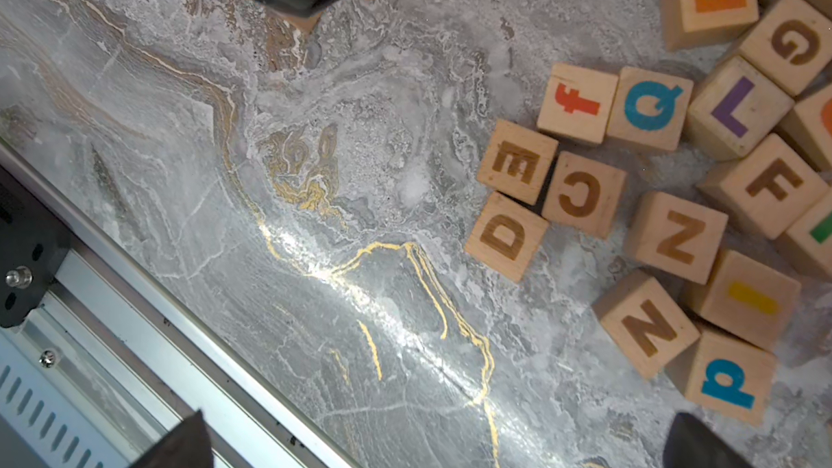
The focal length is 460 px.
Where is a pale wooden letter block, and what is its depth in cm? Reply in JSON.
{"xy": [652, 331], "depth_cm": 19.8}
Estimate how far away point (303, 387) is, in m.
0.261
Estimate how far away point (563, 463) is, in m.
0.232
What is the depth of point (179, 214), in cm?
28.0
